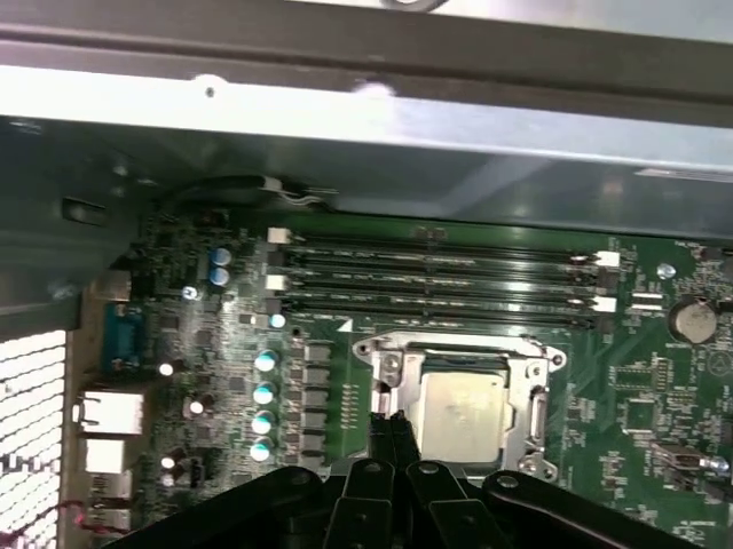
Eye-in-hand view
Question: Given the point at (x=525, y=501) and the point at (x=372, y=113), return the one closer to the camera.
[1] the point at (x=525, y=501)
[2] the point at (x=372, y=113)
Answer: [2]

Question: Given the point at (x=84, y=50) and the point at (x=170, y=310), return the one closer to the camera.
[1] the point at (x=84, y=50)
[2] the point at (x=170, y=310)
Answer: [1]

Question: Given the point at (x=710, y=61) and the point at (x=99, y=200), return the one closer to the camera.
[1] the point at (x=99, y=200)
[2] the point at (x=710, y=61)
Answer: [2]

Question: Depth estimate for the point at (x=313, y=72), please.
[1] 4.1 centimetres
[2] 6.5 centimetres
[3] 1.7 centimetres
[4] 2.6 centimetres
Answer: [2]

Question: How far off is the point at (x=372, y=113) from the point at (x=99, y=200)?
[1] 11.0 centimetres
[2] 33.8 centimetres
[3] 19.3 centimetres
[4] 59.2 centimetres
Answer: [1]

